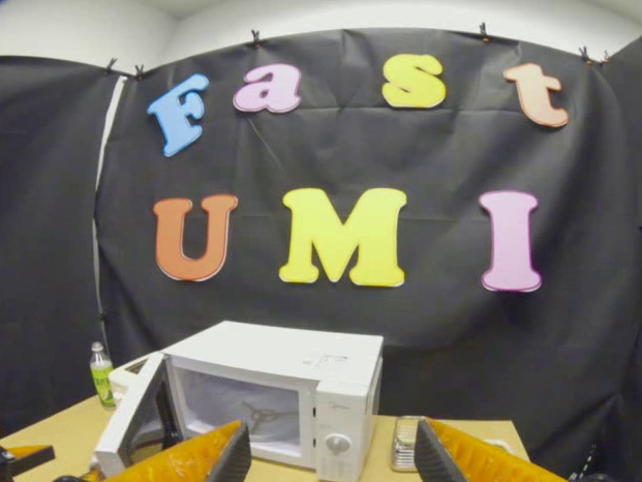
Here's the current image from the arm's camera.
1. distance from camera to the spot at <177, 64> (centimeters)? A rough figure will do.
112 cm
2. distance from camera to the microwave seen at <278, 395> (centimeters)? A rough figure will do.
58 cm
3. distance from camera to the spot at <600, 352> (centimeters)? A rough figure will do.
68 cm
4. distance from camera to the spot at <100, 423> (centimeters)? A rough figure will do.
61 cm
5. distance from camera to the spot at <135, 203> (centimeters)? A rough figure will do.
111 cm
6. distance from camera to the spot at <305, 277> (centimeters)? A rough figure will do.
96 cm
